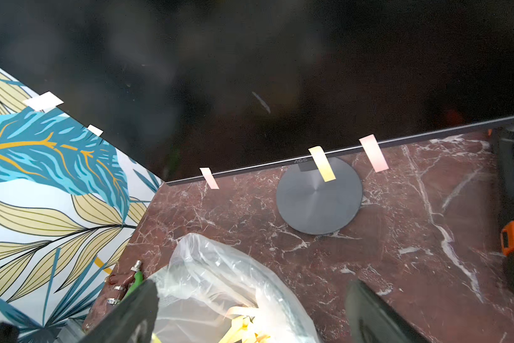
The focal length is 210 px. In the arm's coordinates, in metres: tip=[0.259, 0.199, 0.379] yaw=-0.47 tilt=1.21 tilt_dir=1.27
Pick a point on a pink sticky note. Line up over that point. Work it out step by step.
Pink sticky note: pixel (370, 142)
Spot straight below the gripper: (303, 322)
Error right in the picture: about 0.116 m
Error up in the picture: about 0.210 m
Picture right, in the arm's axes = (cos(yaw), sin(yaw)) = (cos(-0.47), sin(-0.47)) = (0.892, -0.453)
Picture up, in the arm's axes = (-sin(yaw), cos(yaw)) = (0.453, 0.892)
Move = error right * picture right + error up * picture up = 0.116 * (0.892, -0.453) + 0.210 * (0.453, 0.892) = (0.199, 0.135) m
New position = tip + move = (0.259, 0.199) + (0.199, 0.135) = (0.458, 0.334) m
Length of the move = sqrt(0.199^2 + 0.135^2) = 0.240 m
Lined up before the move (within 0.02 m)? 0.240 >= 0.02, so no
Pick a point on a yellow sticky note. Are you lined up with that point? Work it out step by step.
Yellow sticky note: pixel (321, 162)
Spot straight below the gripper: (303, 322)
Error right in the picture: about 0.045 m
Error up in the picture: about 0.219 m
Picture right, in the arm's axes = (cos(yaw), sin(yaw)) = (cos(-0.47), sin(-0.47)) = (0.892, -0.453)
Picture up, in the arm's axes = (-sin(yaw), cos(yaw)) = (0.453, 0.892)
Move = error right * picture right + error up * picture up = 0.045 * (0.892, -0.453) + 0.219 * (0.453, 0.892) = (0.139, 0.175) m
New position = tip + move = (0.259, 0.199) + (0.139, 0.175) = (0.398, 0.374) m
Length of the move = sqrt(0.139^2 + 0.175^2) = 0.223 m
Lined up (within 0.02 m)? 0.223 >= 0.02, so no
